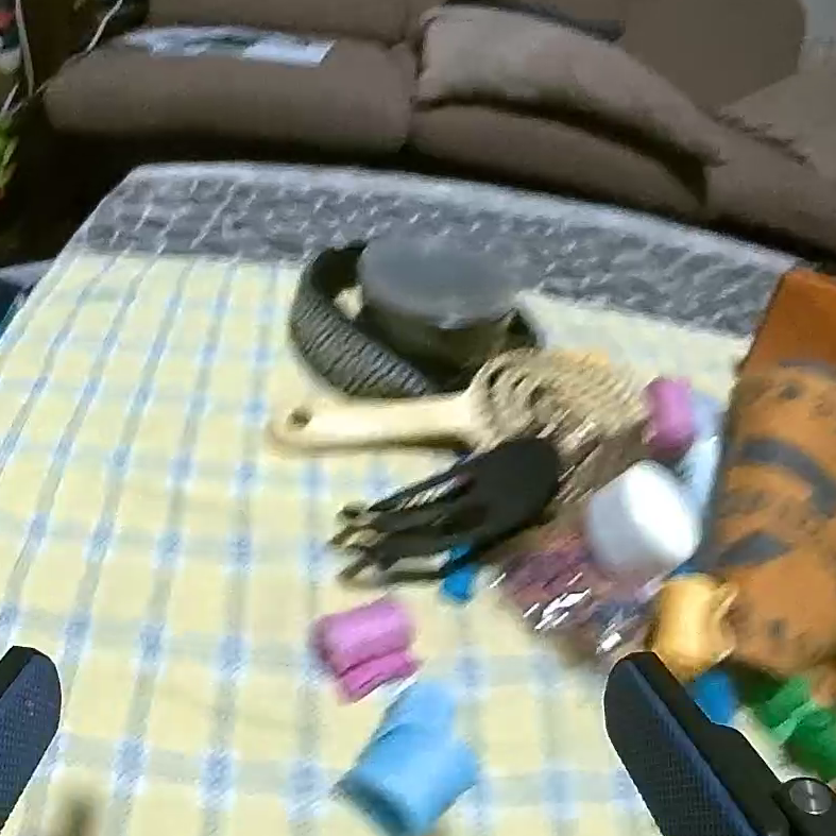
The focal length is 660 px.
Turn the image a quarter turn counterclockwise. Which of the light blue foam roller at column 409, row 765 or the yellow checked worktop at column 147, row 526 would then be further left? the yellow checked worktop
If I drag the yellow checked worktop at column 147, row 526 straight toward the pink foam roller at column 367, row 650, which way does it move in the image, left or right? right
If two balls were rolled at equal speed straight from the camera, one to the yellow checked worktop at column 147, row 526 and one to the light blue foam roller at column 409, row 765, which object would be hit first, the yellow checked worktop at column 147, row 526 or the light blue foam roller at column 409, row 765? the light blue foam roller
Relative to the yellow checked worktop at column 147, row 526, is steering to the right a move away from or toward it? away from
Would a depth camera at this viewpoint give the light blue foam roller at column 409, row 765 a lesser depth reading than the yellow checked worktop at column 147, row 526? yes
